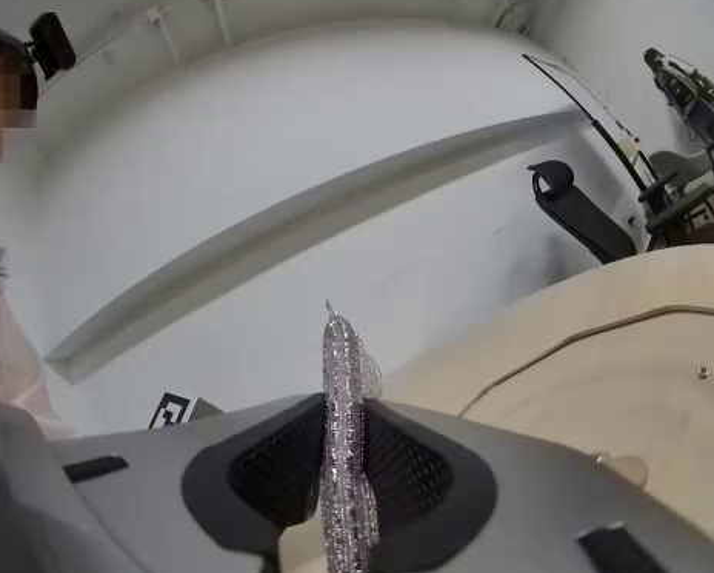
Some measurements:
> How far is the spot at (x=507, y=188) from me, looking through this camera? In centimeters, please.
The range from the camera to the spot at (x=507, y=188) is 115.2 centimeters.
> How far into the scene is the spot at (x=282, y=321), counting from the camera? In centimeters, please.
The distance from the camera to the spot at (x=282, y=321) is 86.1 centimeters.
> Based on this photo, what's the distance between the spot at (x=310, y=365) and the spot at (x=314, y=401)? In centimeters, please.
Between the spot at (x=310, y=365) and the spot at (x=314, y=401), the distance is 78.5 centimeters.
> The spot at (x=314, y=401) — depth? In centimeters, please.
In camera coordinates, the spot at (x=314, y=401) has a depth of 9.8 centimeters.
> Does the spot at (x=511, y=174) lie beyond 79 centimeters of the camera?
yes
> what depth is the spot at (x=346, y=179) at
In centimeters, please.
From the viewpoint of this photo, the spot at (x=346, y=179) is 91.6 centimeters away.
